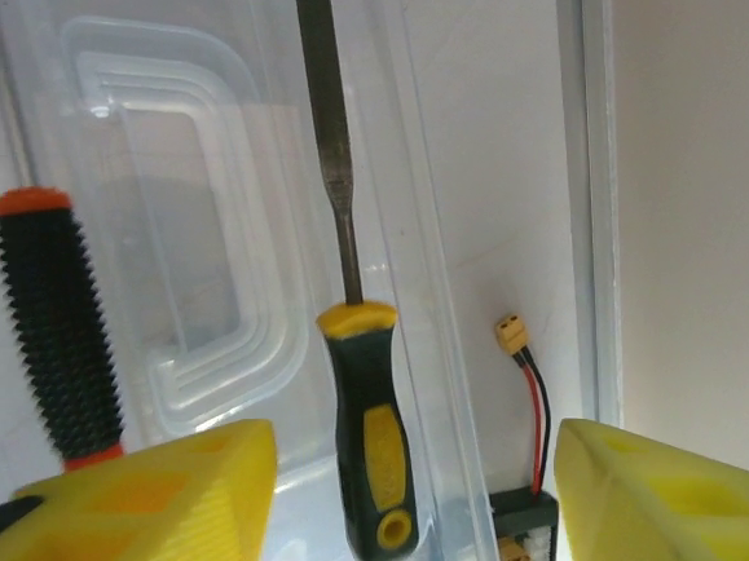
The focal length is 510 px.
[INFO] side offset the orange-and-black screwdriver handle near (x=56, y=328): 0.062 meters to the left.
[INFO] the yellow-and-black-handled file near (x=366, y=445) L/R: Left.
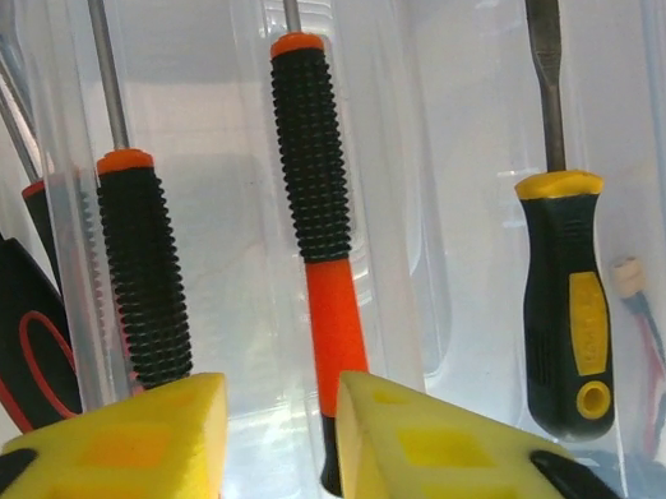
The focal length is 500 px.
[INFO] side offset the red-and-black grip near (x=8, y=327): 0.065 meters to the left.
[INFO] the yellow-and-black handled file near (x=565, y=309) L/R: Right.
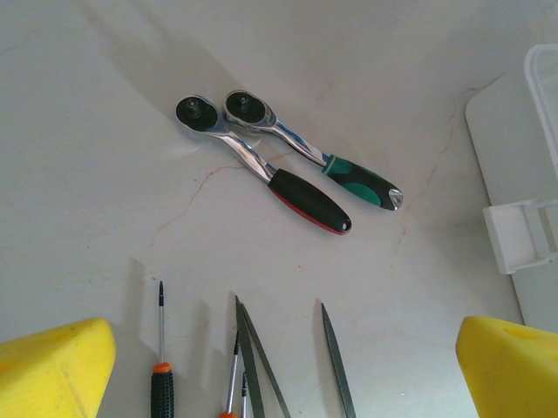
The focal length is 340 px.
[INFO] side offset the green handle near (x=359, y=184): 0.057 meters to the right.
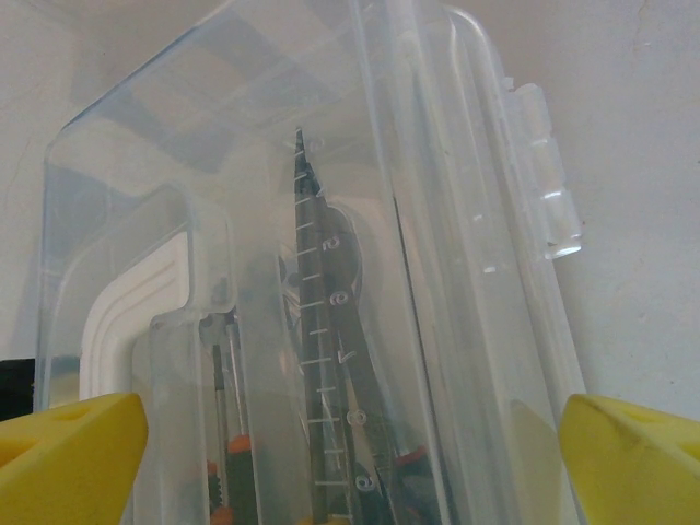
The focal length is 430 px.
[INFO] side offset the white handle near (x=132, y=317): 0.059 meters to the left.
